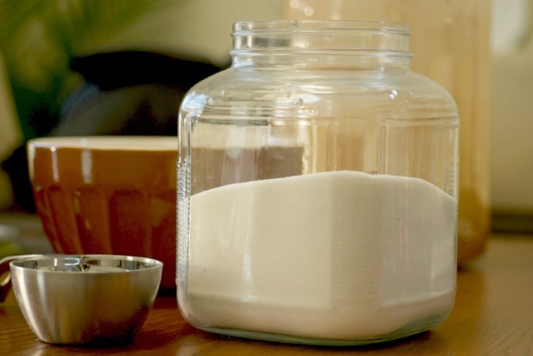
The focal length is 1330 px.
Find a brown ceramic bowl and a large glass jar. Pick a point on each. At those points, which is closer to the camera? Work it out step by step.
Brown ceramic bowl: pixel (108, 196), depth ≈ 99.2 cm
Large glass jar: pixel (318, 188), depth ≈ 80.7 cm
Compare the depths: 80.7 < 99.2
Closer: large glass jar
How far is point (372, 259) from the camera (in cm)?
80.8
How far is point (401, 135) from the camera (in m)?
0.859
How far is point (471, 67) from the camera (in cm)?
115.2
